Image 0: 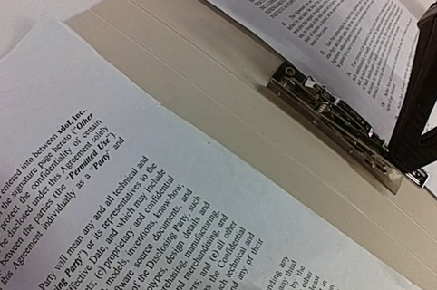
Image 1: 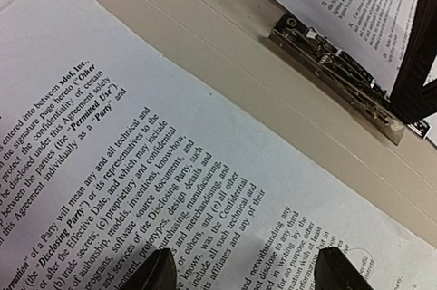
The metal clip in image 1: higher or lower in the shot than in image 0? higher
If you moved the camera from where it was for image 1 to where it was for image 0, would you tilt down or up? up
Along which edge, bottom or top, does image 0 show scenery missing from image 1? top
